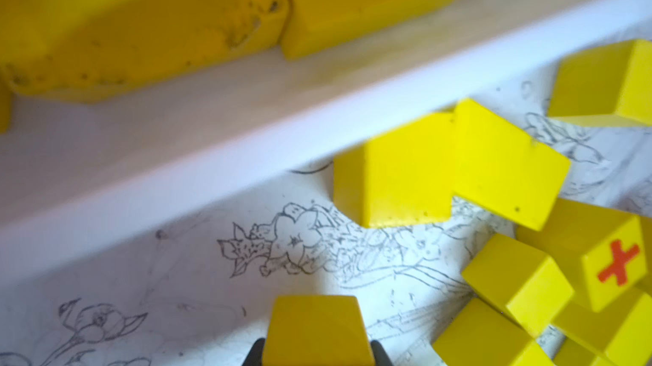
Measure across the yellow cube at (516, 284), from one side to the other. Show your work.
Real size ~ 2.7 cm
Edge pixels: (497, 309), (543, 252)
Size in the image = sqrt((543 - 497)**2 + (309 - 252)**2) = 73 px
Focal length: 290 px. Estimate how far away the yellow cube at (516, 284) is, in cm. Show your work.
Distance from the camera = focal length * real size / size in the image = 290 * 2.7 / 73 = 10.7 cm
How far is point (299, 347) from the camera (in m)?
0.078
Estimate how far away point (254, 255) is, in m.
0.105
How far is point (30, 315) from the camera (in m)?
0.091
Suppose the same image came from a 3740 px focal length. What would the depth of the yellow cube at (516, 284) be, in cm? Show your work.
Distance from the camera = focal length * real size / size in the image = 3740 * 2.7 / 73 = 138.3 cm
